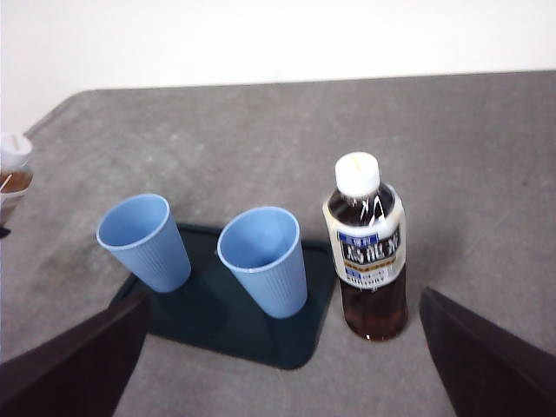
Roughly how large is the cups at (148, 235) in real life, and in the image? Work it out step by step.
Real size: about 12.1 cm
Opposite edges: (115, 206), (190, 273)
Apparent size = sqrt((190 - 115)^2 + (273 - 206)^2) = 101 px
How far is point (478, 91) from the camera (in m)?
0.65
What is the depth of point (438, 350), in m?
0.11
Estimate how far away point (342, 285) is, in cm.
35.2
